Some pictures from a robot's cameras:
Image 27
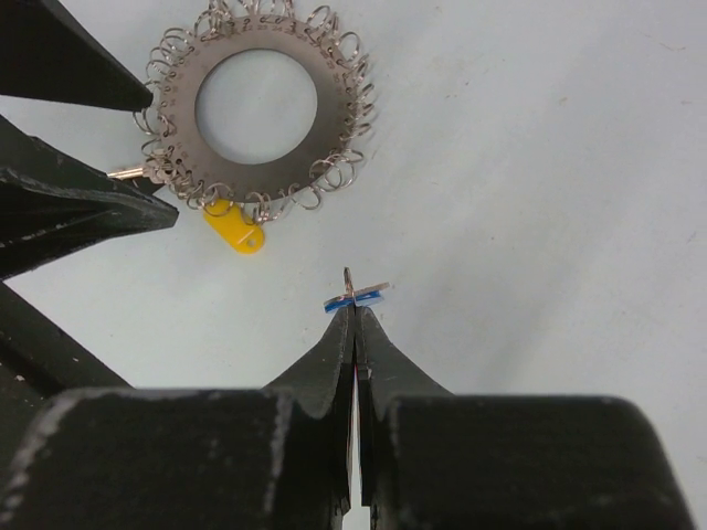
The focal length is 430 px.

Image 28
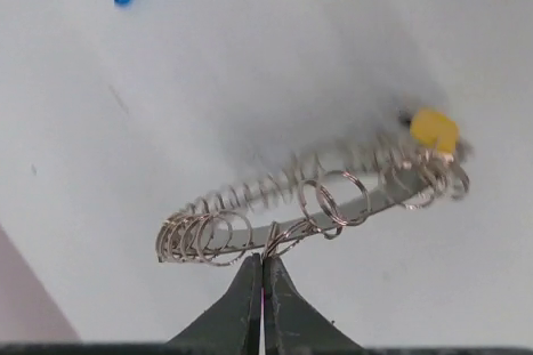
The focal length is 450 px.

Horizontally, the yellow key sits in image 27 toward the left.
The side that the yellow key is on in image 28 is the right.
